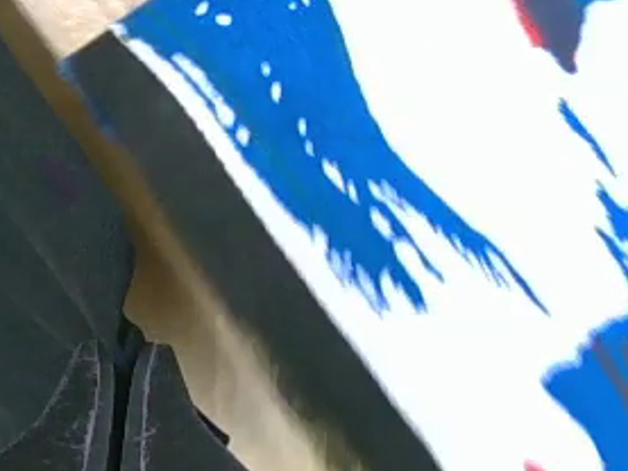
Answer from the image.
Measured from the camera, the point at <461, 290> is 166 mm away.
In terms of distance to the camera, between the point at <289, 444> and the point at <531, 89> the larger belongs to the point at <289, 444>.
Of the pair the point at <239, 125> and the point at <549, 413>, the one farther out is the point at <549, 413>.
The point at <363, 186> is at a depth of 159 mm.
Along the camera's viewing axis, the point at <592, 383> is 177 mm out.
